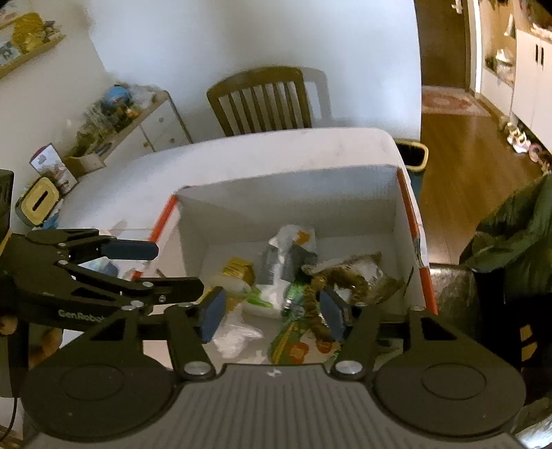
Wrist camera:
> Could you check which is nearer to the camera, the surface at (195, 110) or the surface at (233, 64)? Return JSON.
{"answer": "surface at (233, 64)"}
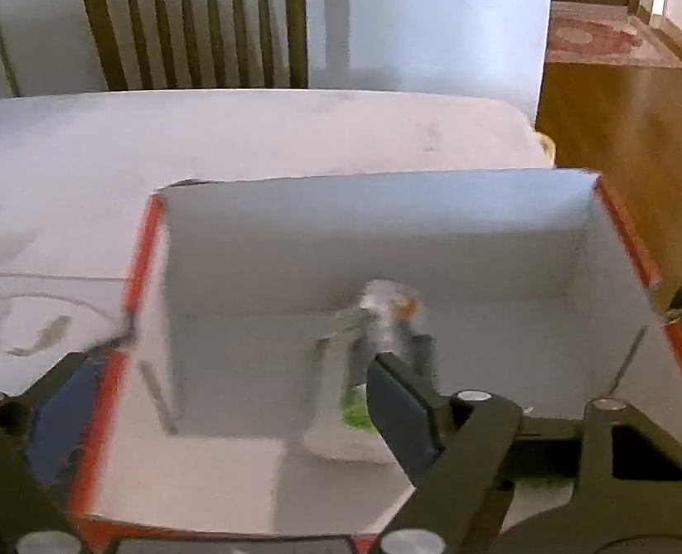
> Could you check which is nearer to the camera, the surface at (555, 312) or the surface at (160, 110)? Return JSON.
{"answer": "surface at (555, 312)"}
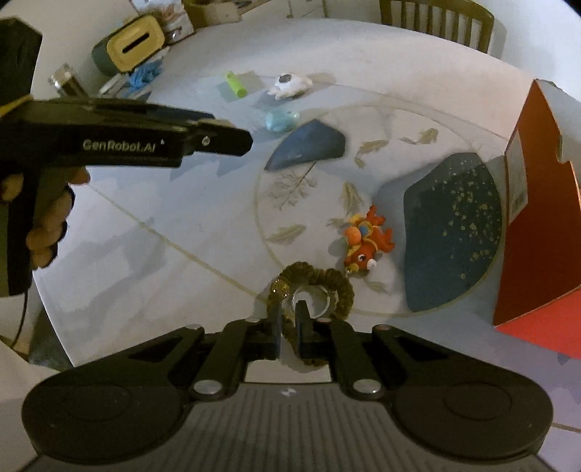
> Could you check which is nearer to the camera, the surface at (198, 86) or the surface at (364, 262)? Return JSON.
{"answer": "surface at (364, 262)"}
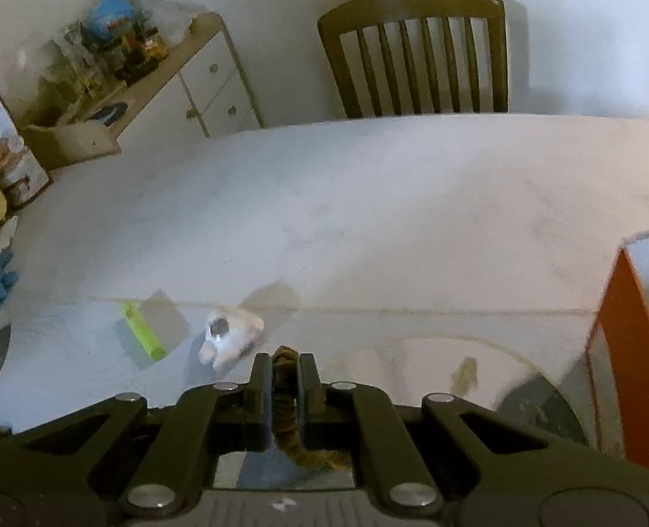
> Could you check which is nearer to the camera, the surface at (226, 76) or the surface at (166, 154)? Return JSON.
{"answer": "surface at (166, 154)"}
